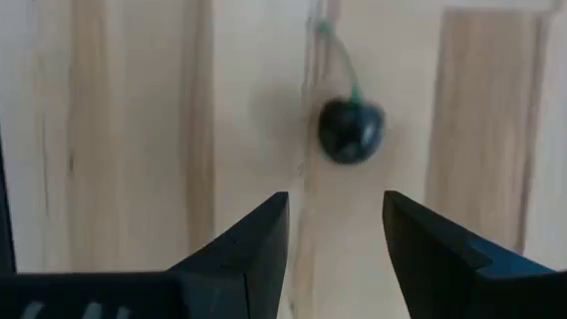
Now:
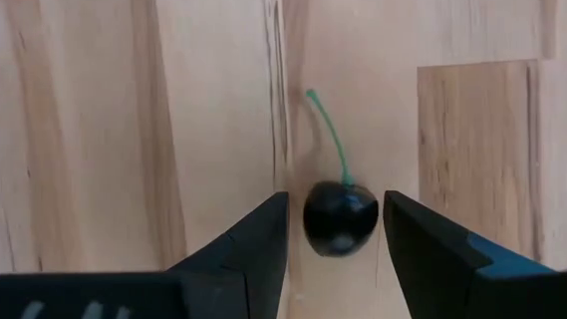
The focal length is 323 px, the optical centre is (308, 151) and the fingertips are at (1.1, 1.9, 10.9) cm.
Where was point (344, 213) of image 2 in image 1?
[356, 127]
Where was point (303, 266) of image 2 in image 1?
[317, 173]
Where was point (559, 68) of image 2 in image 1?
[566, 21]
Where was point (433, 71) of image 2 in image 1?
[458, 13]
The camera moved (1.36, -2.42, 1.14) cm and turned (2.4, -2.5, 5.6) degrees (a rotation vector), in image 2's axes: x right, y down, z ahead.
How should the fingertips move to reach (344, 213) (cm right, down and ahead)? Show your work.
In image 1: (356, 127)
Lens distortion: small
Without the rotation = (356, 127) rotated by (-2.4, 2.5, -5.6) degrees = (368, 135)
Shift in y = 135 − 213 = -78 px
Pixels from centre = 135 − 151 = -16 px
Depth = (focal length × move down − pixels from centre × move ahead) / shift = (323 × (-2.42) − (-16) × 1.14) / (-78) = (-781.66 − (-18.24)) / (-78) = -763.42 / (-78) = 9.8 cm
Right of the camera = (x − centre x) × depth / focal length = (344 − 308) × 9.8 / 323 = 1.1 cm
Down from the camera = (y − centre y) × depth / focal length = (213 − 151) × 9.8 / 323 = 1.9 cm
From the fingertips = (right, down, depth) − fingertips = (1.1, 1.9, 9.8) − (1.1, 1.9, 10.9) = (0.0, 0.0, -1.1) cm
If I closed now, would that point be between the fingertips? yes
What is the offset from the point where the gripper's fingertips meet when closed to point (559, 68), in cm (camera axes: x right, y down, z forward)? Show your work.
In image 1: (566, 21)
Lens distortion: small
Without the rotation = (566, 21) rotated by (-2.4, 2.5, -5.6) degrees = (571, 7)
Shift in y = 7 − 68 = -61 px
Pixels from centre = 7 − 151 = -144 px
Depth = (focal length × move down − pixels from centre × move ahead) / shift = (323 × (-2.42) − (-144) × 1.14) / (-61) = (-781.66 − (-164.16)) / (-61) = -617.5 / (-61) = 10.1 cm
Right of the camera ≈ 8.0 cm
Down from the camera ≈ -2.6 cm
From the fingertips = (right, down, depth) − fingertips = (8.0, -2.6, 10.1) − (1.1, 1.9, 10.9) = (6.9, -4.5, -0.8) cm
If I closed now, would that point be between the fingertips? no
